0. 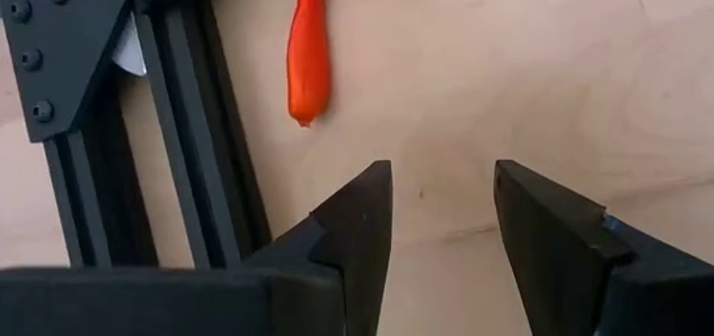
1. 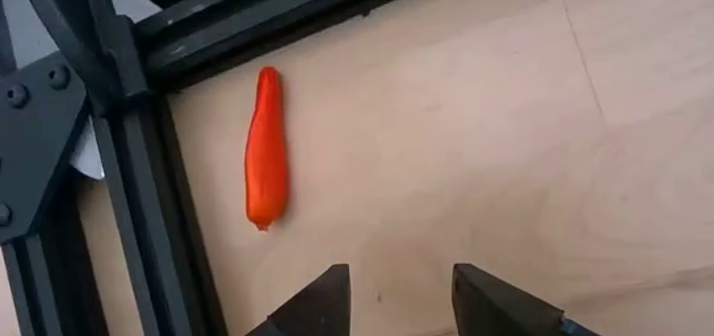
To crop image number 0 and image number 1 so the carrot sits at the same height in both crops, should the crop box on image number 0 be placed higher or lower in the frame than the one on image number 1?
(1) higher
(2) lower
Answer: 1
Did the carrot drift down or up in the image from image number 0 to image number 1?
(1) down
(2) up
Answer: 1
